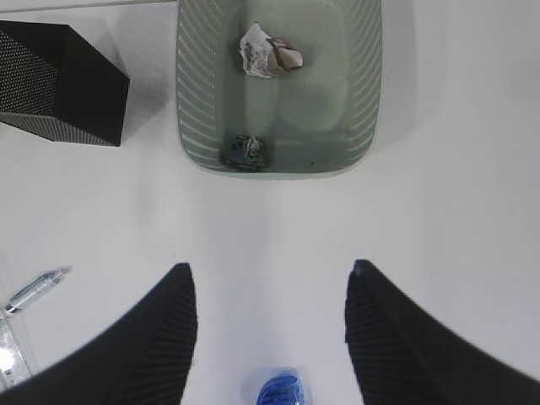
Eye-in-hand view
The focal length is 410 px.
how far is the basket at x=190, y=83 away from the gripper tips
Measure in cm. Reply in plain English. Answer: Roughly 26.1 centimeters.
